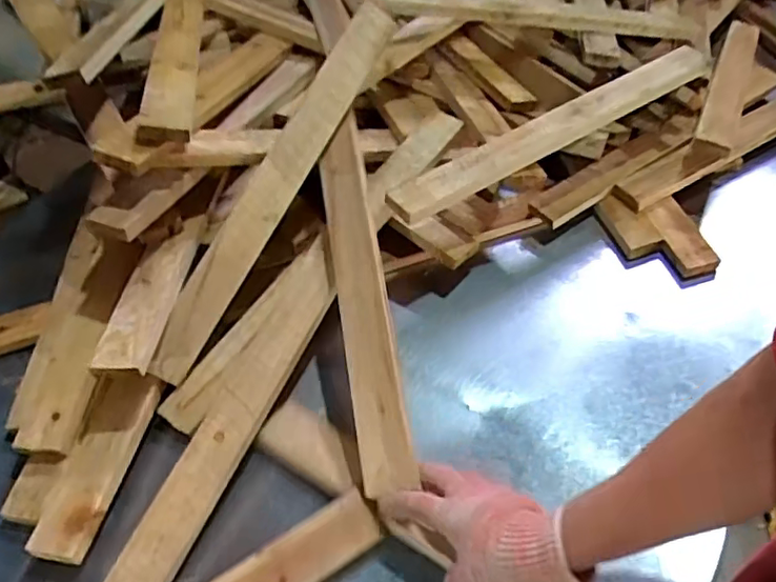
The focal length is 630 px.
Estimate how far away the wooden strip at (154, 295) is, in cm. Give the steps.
Opposite edges: (190, 218), (125, 370)
True size ≈ 18.1 cm
Size in the image = √((190 - 125)² + (370 - 218)²) = 165 px
Distance from the camera = focal length × true size / size in the image = 630 × 18.1 / 165 = 69.1 cm
